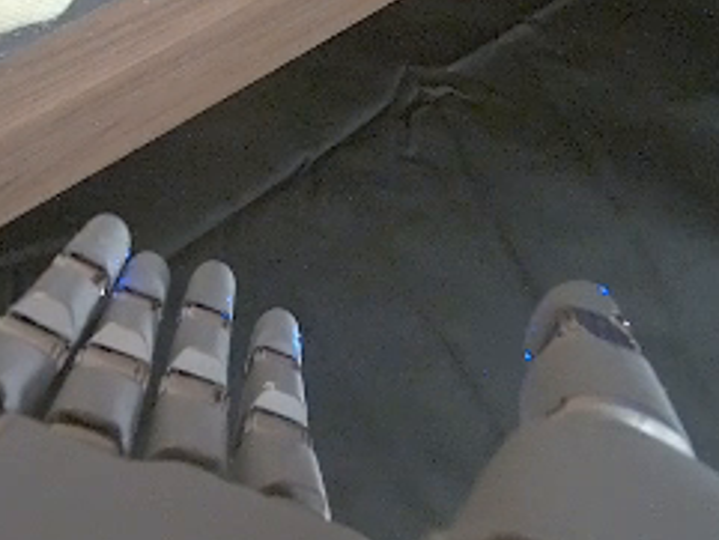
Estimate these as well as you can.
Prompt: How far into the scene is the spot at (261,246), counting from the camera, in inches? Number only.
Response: 21.6

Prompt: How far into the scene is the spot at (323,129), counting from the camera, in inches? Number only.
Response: 22.6

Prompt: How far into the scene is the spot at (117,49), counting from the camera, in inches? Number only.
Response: 13.4

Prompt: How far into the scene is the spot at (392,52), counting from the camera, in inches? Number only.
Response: 23.7

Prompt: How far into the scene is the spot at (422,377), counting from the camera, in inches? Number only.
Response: 23.0

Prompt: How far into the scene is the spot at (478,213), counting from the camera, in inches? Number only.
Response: 24.0

